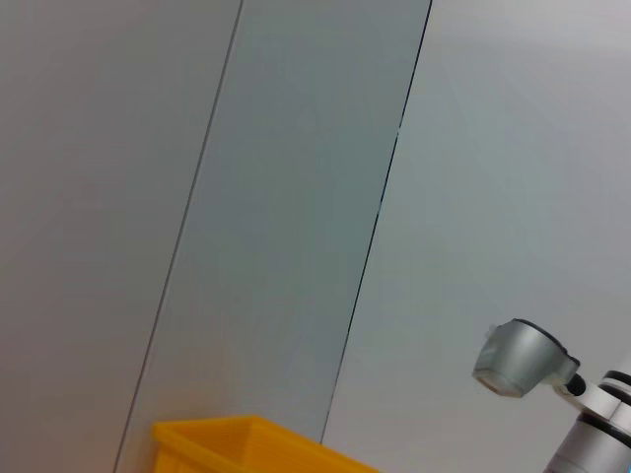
Measured from the camera, the point at (593, 120) is 76.4 cm away.
The depth of the point at (422, 20) is 86.7 cm.
Straight-line distance, the point at (354, 232) to the point at (388, 347): 16.7 cm.
The camera sees the point at (518, 310) at a depth of 76.7 cm.
